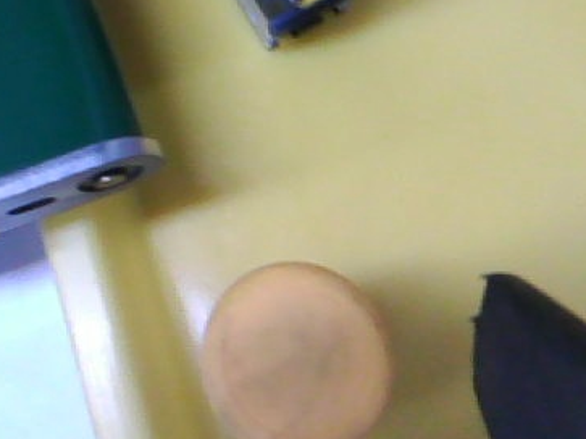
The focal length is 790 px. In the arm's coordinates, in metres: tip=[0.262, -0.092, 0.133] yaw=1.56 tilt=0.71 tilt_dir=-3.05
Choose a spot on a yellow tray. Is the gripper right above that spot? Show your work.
Yellow tray: pixel (510, 108)
Going straight down, the gripper lands at: (245, 358)
Offset right in the picture ≈ 0.078 m
Offset up in the picture ≈ 0.076 m
Picture right, in the arm's axes = (cos(yaw), sin(yaw)) = (cos(1.56), sin(1.56)) = (0.011, 1.000)
Picture up, in the arm's axes = (-sin(yaw), cos(yaw)) = (-1.000, 0.011)
Move = offset right * picture right + offset up * picture up = 0.078 * (0.011, 1.000) + 0.076 * (-1.000, 0.011) = (-0.075, 0.079) m
Target = tip + move = (0.262, -0.092) + (-0.075, 0.079) = (0.187, -0.013) m
Length of the move = sqrt((-0.075)^2 + 0.079^2) = 0.109 m
Lined up (within 0.02 m)? 0.109 >= 0.02, so no
